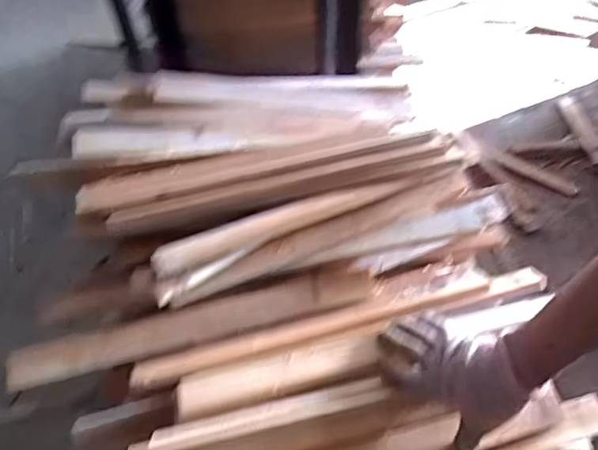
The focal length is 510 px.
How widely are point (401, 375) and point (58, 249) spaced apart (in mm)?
1490

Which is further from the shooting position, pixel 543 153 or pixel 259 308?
pixel 543 153

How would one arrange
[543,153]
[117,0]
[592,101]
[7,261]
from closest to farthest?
[117,0] → [7,261] → [543,153] → [592,101]

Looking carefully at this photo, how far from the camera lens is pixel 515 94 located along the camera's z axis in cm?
223.6

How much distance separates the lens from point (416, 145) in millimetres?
755

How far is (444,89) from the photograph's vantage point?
219.0 centimetres

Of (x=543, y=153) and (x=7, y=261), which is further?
(x=543, y=153)

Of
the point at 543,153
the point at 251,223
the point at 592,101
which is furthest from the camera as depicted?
the point at 592,101

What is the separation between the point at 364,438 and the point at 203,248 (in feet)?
0.993

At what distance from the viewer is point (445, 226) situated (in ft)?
2.451

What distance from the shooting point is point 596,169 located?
1.787 meters

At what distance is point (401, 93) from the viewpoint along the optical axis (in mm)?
991

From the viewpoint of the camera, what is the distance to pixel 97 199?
72.2 centimetres

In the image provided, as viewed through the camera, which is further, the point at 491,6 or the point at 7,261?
the point at 491,6

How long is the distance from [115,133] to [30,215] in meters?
1.111

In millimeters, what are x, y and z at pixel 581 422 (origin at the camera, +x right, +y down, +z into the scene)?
(344, 240, 624)

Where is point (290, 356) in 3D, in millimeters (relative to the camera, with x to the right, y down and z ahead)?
(-11, 166, 651)

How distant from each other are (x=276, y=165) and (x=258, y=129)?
0.126m

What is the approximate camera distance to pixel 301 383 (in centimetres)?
61.8

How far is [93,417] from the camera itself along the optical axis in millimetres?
629

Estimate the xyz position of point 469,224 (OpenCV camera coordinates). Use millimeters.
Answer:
(255, -1, 768)

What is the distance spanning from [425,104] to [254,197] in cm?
158.8

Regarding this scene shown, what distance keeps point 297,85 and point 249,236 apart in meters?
0.386
